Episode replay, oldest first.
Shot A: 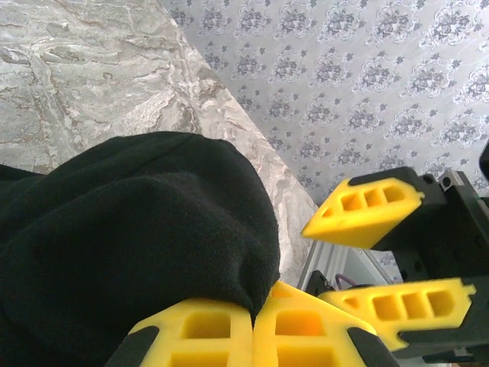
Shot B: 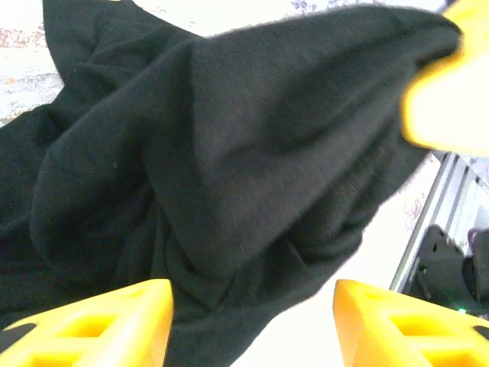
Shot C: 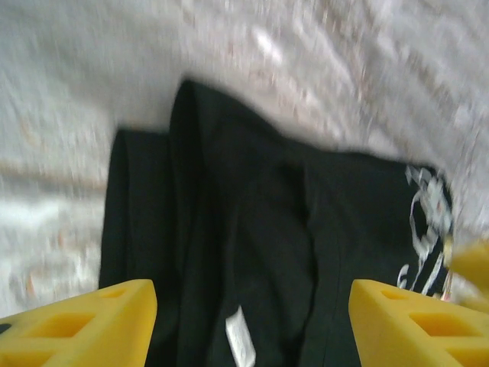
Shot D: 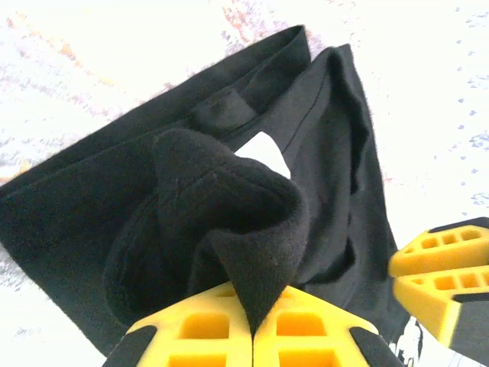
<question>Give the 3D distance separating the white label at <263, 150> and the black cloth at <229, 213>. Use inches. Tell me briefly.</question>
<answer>Just about 2.2 inches.</answer>
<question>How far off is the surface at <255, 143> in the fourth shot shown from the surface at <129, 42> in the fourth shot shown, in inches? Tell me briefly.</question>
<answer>Just about 2.8 inches.</answer>
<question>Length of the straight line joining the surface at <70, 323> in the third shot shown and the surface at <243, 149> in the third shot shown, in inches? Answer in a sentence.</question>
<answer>My estimate is 5.3 inches.</answer>
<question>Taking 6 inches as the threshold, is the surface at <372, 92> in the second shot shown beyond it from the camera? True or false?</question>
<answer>False</answer>
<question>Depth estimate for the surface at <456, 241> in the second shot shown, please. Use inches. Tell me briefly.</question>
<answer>Estimated at 18.8 inches.</answer>
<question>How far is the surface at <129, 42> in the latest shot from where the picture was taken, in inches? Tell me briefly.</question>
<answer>5.2 inches.</answer>
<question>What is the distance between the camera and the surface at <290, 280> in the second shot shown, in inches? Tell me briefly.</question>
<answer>Close to 4.7 inches.</answer>
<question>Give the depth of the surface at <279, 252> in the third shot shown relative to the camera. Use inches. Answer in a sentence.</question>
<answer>That's 7.7 inches.</answer>
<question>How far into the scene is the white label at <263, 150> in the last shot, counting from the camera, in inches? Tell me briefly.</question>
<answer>Approximately 5.4 inches.</answer>
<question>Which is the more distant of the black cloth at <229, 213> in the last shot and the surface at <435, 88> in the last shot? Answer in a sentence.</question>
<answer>The surface at <435, 88> in the last shot is farther.</answer>
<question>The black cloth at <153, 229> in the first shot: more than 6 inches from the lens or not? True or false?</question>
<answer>False</answer>
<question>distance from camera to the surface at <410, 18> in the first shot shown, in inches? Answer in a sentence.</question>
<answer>It's about 19.3 inches away.</answer>
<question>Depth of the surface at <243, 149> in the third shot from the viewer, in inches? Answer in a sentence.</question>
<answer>It's 7.3 inches away.</answer>
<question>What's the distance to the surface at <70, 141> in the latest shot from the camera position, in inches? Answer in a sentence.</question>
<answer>Its depth is about 4.5 inches.</answer>
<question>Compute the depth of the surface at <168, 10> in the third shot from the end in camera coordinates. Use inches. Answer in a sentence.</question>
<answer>It's about 16.1 inches away.</answer>
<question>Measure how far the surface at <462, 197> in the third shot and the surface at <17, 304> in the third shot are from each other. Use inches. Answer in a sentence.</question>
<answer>I get 18.6 inches.</answer>
